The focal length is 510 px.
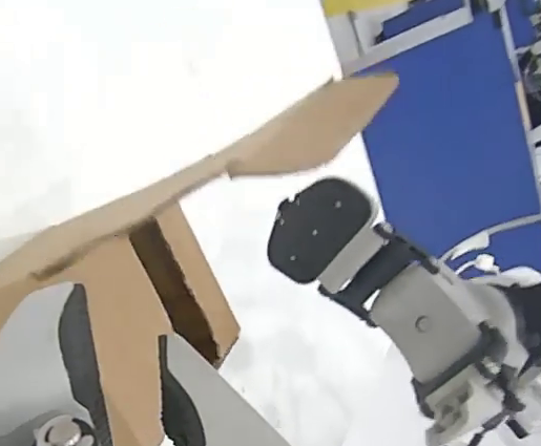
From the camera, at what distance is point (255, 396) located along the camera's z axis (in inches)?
14.51

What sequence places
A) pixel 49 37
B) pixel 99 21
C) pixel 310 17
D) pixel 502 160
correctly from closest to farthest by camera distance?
pixel 49 37 < pixel 99 21 < pixel 310 17 < pixel 502 160

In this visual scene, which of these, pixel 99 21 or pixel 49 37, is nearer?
pixel 49 37

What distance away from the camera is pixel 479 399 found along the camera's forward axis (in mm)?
232

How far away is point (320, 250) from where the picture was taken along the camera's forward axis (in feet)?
0.876

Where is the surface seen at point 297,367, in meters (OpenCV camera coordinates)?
(0.026, 0.124, 0.432)

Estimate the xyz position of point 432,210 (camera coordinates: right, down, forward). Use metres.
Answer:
(0.364, -0.023, 1.249)

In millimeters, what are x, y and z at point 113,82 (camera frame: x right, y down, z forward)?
(-95, -86, 319)

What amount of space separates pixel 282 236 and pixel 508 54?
0.977m

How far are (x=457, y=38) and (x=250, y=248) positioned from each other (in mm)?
873

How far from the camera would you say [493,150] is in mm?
1151

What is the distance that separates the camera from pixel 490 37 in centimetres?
109.0

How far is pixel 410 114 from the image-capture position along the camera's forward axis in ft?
3.912

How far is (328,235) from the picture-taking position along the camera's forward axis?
26.5cm

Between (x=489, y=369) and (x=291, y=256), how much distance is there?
0.350 ft

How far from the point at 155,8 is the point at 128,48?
0.052 metres

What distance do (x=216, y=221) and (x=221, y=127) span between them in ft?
0.258

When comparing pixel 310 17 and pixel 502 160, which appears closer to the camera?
pixel 310 17

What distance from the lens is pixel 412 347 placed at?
261mm

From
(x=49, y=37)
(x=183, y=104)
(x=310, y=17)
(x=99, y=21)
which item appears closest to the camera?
(x=49, y=37)

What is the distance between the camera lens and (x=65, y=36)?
0.293m

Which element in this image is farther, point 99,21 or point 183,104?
point 183,104

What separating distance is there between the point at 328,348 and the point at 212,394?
0.403 m
